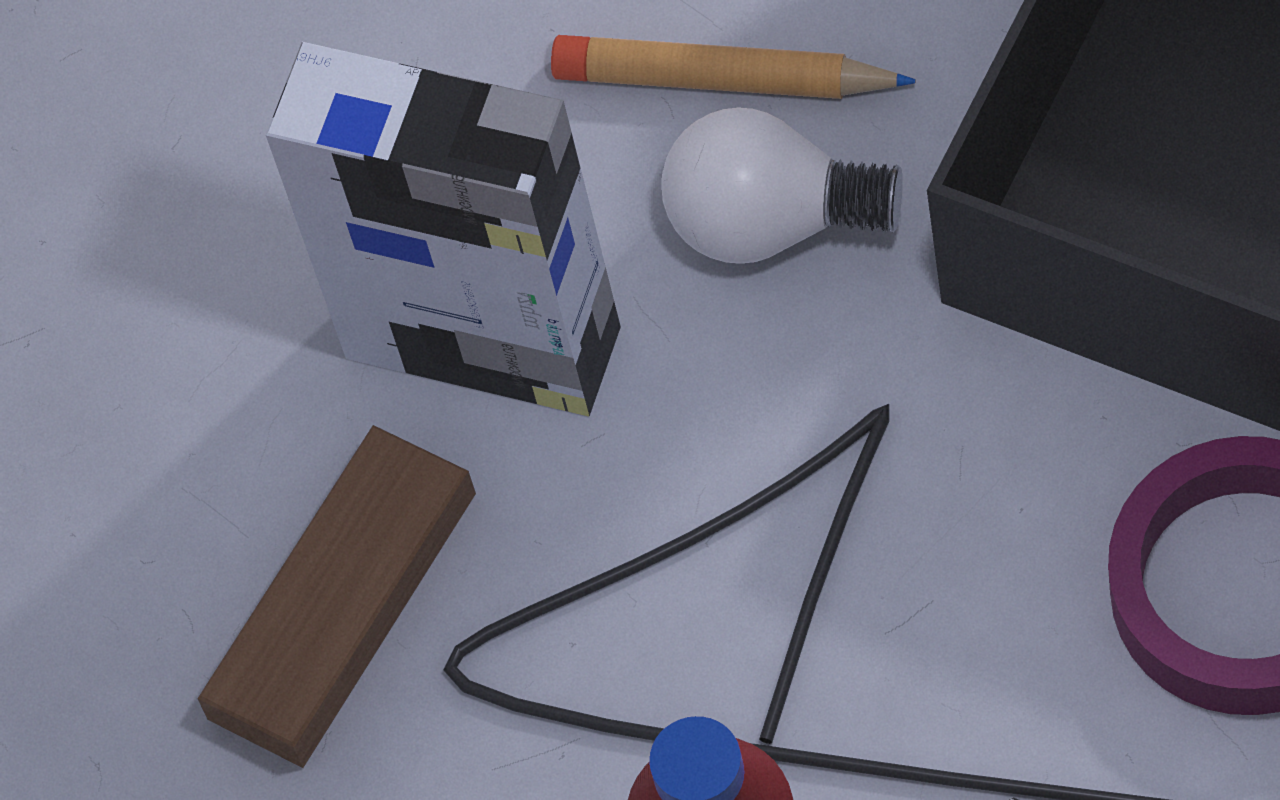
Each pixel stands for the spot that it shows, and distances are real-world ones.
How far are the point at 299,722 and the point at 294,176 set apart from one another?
0.653ft

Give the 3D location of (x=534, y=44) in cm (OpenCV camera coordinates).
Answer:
(-4.1, -13.7, 202.1)

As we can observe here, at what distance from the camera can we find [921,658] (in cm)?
188.9

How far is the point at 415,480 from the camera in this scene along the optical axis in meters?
1.92

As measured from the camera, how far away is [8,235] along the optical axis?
2.01 m

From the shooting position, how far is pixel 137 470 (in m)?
1.96

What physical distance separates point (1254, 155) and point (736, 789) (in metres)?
0.39

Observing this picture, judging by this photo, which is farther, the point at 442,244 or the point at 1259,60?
the point at 1259,60

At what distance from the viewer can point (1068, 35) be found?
1.97 metres

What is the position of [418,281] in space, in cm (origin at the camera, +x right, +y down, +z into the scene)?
(-8.0, -4.3, 188.5)

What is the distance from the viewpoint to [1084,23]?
198.2cm

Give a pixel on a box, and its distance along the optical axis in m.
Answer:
(447, 226), 1.836 m

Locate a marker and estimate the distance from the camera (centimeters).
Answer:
(716, 67), 198.9 centimeters

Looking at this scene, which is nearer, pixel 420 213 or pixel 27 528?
pixel 420 213

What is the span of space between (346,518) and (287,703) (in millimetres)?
75

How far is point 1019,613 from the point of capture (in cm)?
189.3

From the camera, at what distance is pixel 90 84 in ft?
6.68

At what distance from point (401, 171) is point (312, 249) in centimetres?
9.3
